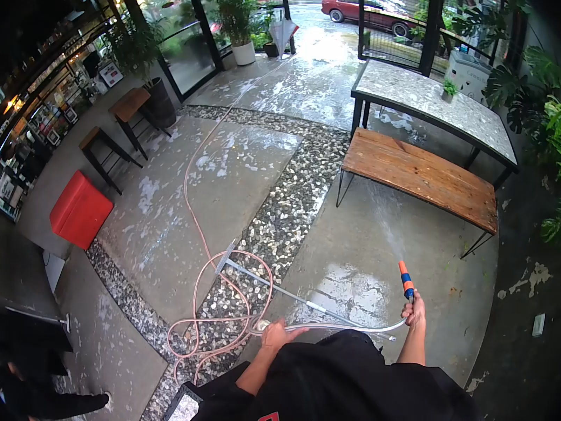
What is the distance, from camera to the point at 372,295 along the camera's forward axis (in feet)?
3.918

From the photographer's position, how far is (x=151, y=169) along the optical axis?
2.117 m

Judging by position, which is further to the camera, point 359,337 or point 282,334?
point 282,334

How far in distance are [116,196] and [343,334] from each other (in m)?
2.677

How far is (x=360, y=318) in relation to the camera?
1123 mm

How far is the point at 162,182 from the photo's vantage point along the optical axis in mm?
1977

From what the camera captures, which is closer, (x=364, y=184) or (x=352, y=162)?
(x=352, y=162)

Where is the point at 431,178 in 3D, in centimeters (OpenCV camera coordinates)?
(88.9, -19.8, 103.6)

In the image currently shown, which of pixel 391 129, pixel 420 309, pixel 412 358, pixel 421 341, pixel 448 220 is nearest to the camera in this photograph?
pixel 412 358

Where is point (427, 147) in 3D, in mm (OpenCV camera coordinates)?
(1602, -707, 1888)

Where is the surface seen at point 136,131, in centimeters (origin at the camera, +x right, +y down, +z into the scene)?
(-172.0, -97.2, 204.0)

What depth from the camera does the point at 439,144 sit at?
1.883m

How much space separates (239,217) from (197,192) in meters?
0.510

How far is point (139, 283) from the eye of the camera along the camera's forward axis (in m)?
1.465

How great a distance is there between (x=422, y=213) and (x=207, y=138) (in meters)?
2.206

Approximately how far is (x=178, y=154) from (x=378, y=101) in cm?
203.3

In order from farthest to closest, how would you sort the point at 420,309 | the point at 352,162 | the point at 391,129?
the point at 391,129, the point at 352,162, the point at 420,309

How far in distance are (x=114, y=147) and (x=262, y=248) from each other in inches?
90.10

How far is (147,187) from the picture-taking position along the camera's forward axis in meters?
1.991

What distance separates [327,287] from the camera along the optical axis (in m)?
1.277

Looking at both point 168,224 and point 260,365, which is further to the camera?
point 168,224

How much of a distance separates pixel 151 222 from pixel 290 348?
1846mm

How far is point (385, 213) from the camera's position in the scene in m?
0.990
